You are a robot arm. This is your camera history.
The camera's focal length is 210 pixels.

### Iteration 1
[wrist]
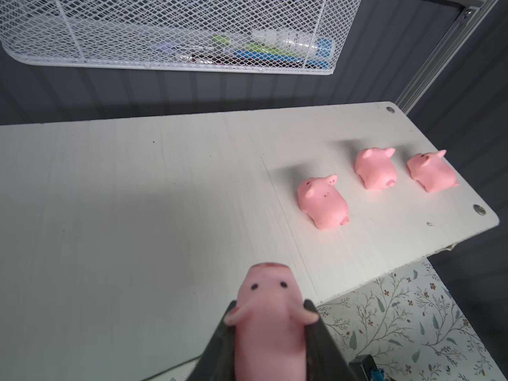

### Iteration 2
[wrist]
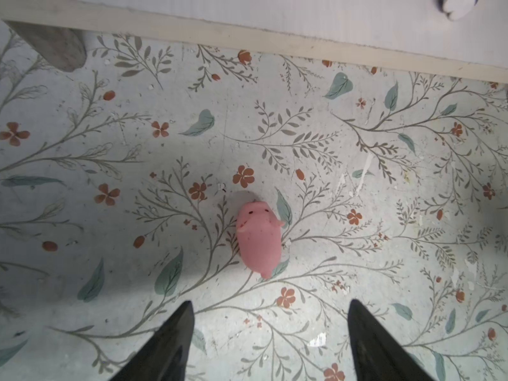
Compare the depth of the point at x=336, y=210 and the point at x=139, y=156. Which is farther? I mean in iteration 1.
The point at x=139, y=156.
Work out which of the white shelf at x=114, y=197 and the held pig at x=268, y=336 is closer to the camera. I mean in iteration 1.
The held pig.
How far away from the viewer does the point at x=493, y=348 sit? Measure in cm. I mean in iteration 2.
Roughly 20.5 cm.
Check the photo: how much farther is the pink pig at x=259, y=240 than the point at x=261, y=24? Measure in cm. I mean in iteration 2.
Roughly 3.0 cm.
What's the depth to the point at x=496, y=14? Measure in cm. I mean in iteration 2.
Roughly 15.2 cm.
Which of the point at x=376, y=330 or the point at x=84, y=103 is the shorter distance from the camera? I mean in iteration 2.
The point at x=376, y=330.
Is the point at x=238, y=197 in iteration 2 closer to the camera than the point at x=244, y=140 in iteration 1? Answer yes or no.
Yes.
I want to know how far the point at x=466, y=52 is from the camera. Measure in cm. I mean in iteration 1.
Roughly 45.7 cm.
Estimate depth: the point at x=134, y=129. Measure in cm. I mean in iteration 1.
Roughly 21.1 cm.
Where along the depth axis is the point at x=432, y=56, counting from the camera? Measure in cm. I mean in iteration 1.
Roughly 50.4 cm.
